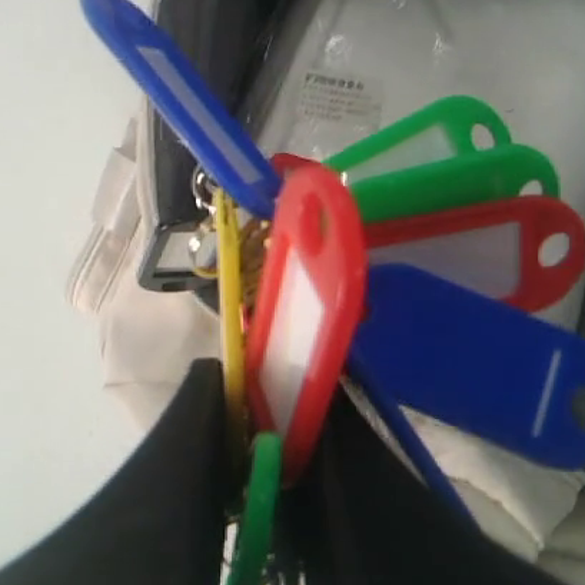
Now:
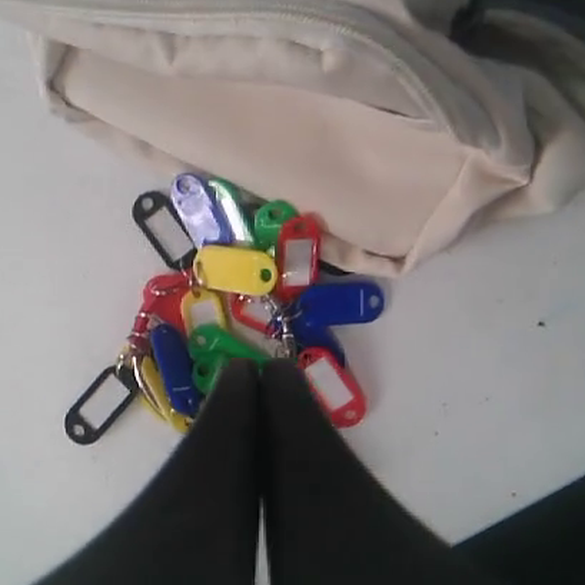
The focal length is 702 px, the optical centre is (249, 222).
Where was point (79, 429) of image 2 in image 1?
out of view
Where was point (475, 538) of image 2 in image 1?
out of view
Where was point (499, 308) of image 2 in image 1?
out of view
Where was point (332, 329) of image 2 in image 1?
out of view
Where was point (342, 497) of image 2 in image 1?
on the gripper
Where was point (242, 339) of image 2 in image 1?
out of view
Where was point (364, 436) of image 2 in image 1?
out of view
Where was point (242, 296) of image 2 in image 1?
out of view
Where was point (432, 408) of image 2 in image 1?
out of view
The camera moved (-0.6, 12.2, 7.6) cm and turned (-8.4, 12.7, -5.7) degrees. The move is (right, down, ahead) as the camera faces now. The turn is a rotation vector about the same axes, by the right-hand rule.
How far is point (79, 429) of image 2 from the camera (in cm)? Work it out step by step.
Match in image 1: out of view, so can't triangulate
Estimated depth ~ 37.3 cm
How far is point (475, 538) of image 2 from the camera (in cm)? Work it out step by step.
Match in image 1: out of view, so can't triangulate
Estimated depth ~ 36.2 cm
